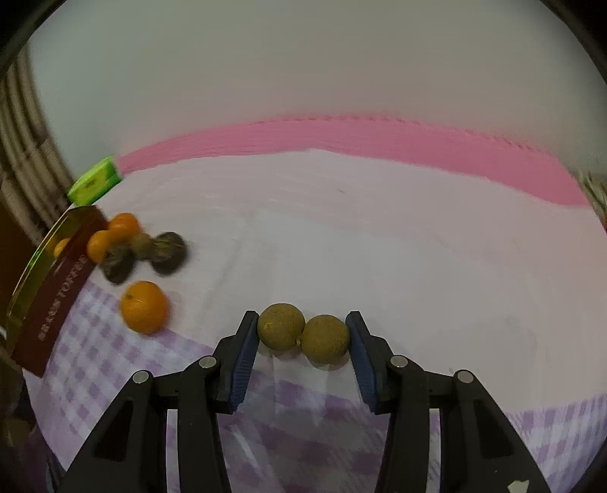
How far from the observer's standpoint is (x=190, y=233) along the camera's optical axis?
20.6cm

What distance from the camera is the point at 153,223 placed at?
0.233m

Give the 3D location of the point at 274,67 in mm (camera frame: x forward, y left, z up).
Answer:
(304, 47, 334)

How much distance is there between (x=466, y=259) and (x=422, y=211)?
5.9 centimetres

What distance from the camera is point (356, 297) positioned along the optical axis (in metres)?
0.141

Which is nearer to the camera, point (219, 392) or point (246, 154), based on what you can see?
point (219, 392)

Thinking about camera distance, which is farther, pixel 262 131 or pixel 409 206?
pixel 262 131

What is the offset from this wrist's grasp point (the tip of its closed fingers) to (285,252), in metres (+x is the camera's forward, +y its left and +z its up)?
(0.042, 0.013, 0.041)

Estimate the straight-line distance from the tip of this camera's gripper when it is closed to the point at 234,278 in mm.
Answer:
64

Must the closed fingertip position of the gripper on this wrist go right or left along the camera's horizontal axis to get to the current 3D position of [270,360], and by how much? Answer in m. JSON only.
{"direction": "left", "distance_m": 0.019}

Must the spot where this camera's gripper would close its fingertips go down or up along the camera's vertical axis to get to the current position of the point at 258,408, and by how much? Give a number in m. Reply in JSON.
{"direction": "down", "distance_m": 0.045}

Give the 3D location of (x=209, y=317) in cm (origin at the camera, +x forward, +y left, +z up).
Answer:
(14.6, 6.2, -4.0)

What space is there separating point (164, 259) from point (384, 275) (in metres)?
0.168

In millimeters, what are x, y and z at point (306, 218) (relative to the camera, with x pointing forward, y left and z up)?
(192, -4, 33)

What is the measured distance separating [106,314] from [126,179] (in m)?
0.351

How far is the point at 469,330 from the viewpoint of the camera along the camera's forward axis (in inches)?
4.42

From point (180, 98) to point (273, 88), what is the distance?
0.232 meters

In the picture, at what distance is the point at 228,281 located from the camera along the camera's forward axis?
0.163 m

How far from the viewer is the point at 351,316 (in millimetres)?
115

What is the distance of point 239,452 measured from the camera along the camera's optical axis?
9.0cm

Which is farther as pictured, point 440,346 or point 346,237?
point 346,237

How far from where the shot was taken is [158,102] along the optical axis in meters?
0.392

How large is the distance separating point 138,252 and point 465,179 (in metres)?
0.349

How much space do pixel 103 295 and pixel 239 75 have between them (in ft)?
1.380

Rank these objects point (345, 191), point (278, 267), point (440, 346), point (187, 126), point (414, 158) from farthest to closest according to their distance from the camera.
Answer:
1. point (187, 126)
2. point (414, 158)
3. point (345, 191)
4. point (278, 267)
5. point (440, 346)

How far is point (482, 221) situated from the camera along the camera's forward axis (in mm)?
163

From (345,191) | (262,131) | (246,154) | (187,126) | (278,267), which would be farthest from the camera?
(187,126)
